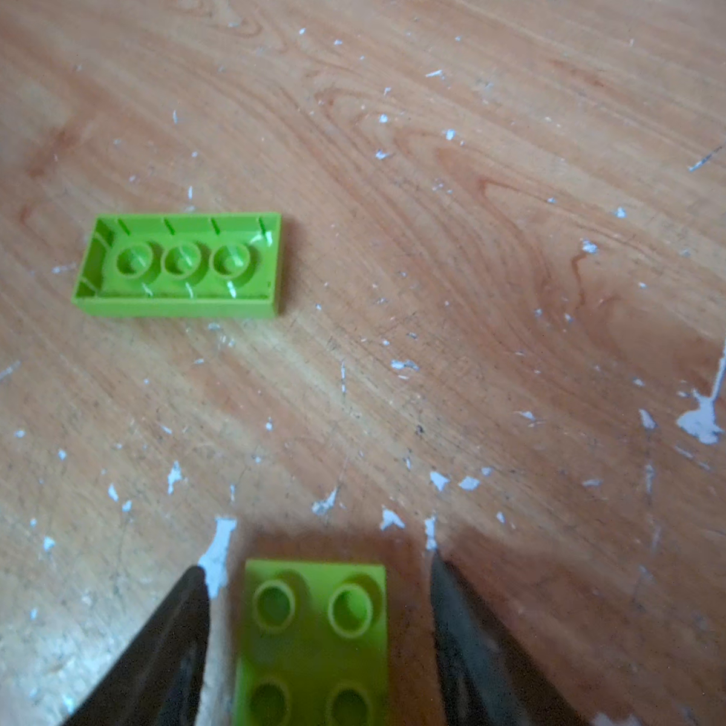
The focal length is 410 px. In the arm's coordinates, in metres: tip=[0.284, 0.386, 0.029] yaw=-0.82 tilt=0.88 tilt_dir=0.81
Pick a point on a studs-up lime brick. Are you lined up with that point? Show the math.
Studs-up lime brick: at (310, 640)
Going straight down, the gripper lands at: (323, 585)
Error right in the image ≈ -0.002 m
Error up in the image ≈ -0.009 m
Image right, in the arm's axes = (cos(yaw), sin(yaw)) = (cos(-0.82), sin(-0.82)) = (0.682, -0.731)
Image up, in the arm's axes = (-sin(yaw), cos(yaw)) = (0.731, 0.682)
Move = error right × image right + error up × image up = -0.002 × (0.682, -0.731) + (-0.009) × (0.731, 0.682) = (-0.008, -0.005) m
Target = tip + move = (0.284, 0.386) + (-0.008, -0.005) = (0.276, 0.381) m
Distance to move = √((-0.008)² + (-0.005)²) = 0.009 m
Lined up (within 0.02 m)? 0.009 < 0.02, so yes
